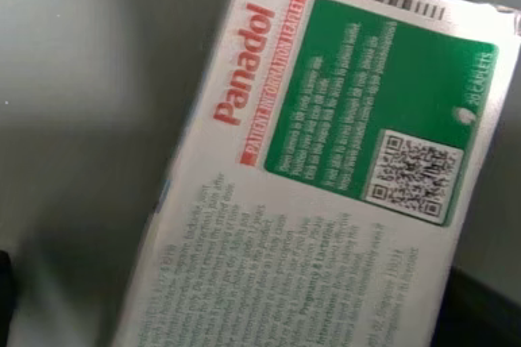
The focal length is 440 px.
You're looking through the wrist camera. How would you move to aim straight at the barcode strip at (x=385, y=0)? In centimeters, please.
=> right by 3.2 centimeters; up by 5.7 centimeters
From the tips of the fingers, how far is it to the Panadol box at (x=311, y=188)? In centimeters, please.
=> 3.6 centimeters
Distance from the jaw tips to the barcode strip at (x=385, y=0) along the approach axis? In centimeters, please.
=> 0.8 centimeters
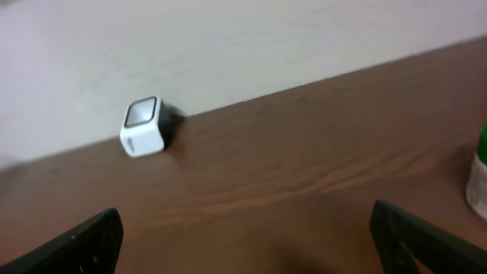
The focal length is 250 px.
From the tips of the fingers, how far is it to the scanner at (x=143, y=126)? In centimeters, please.
=> 45.0 centimeters
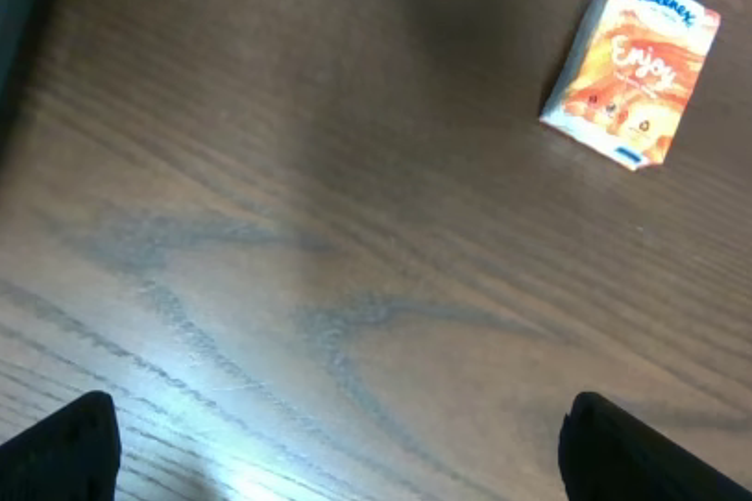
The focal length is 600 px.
From the tips of the fingers, how far is it to the orange Kleenex pack at (x=634, y=69)? In centimeters, please.
=> 22.0 centimeters
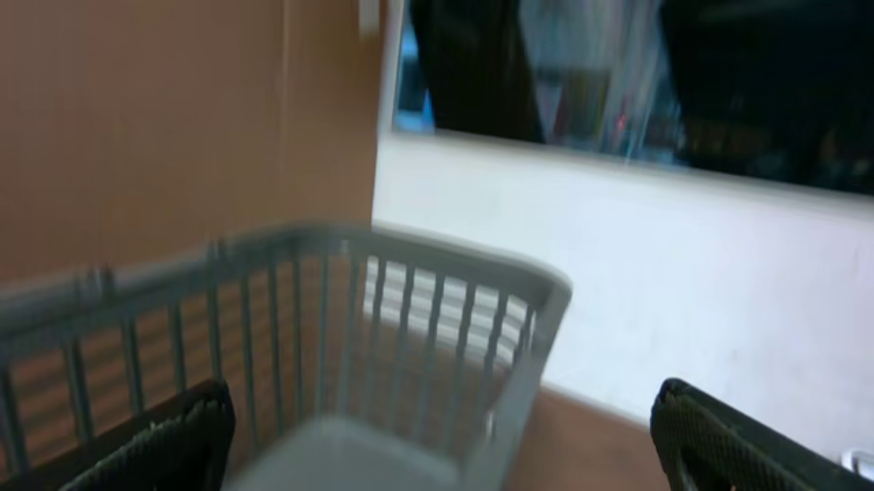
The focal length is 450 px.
From the tips of the fingers, how far is it to the grey basket at (x=396, y=340)? In centimeters, please.
=> 42.5 centimeters
